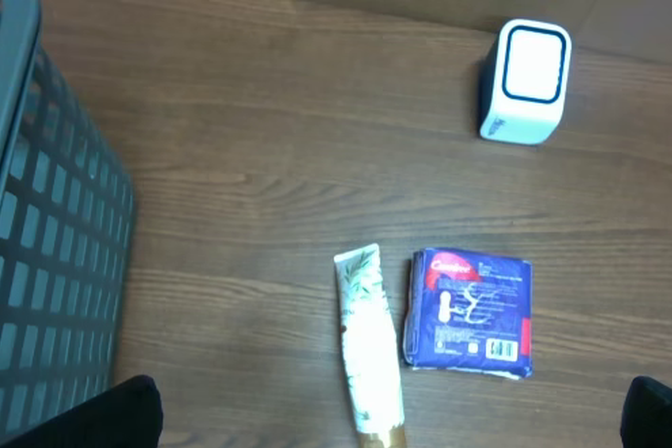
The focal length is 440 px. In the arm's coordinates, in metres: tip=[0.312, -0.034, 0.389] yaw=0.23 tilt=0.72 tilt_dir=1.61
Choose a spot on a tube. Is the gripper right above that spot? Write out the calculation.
Tube: at (369, 341)
Where the gripper would land: (323, 366)
Offset right in the picture ≈ 0.043 m
Offset up in the picture ≈ 0.025 m
Picture right, in the arm's axes = (cos(yaw), sin(yaw)) = (cos(0.23), sin(0.23)) = (0.974, 0.228)
Picture up, in the arm's axes = (-sin(yaw), cos(yaw)) = (-0.228, 0.974)
Move = offset right × picture right + offset up × picture up = 0.043 × (0.974, 0.228) + 0.025 × (-0.228, 0.974) = (0.036, 0.034) m
Target = tip + move = (0.312, -0.034) + (0.036, 0.034) = (0.348, 0.000) m
Length of the move = √(0.036² + 0.034²) = 0.050 m
Lined up (within 0.02 m)? 0.050 ≥ 0.02, so no
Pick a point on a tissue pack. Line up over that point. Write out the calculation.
Tissue pack: at (469, 314)
Where the gripper would land: (323, 366)
Offset right in the picture ≈ 0.144 m
Offset up in the picture ≈ 0.054 m
Picture right, in the arm's axes = (cos(yaw), sin(yaw)) = (cos(0.23), sin(0.23)) = (0.974, 0.228)
Picture up, in the arm's axes = (-sin(yaw), cos(yaw)) = (-0.228, 0.974)
Move = offset right × picture right + offset up × picture up = 0.144 × (0.974, 0.228) + 0.054 × (-0.228, 0.974) = (0.128, 0.085) m
Target = tip + move = (0.312, -0.034) + (0.128, 0.085) = (0.440, 0.051) m
Length of the move = √(0.128² + 0.085²) = 0.154 m
Lined up before moving (within 0.02 m)? 0.154 ≥ 0.02, so no
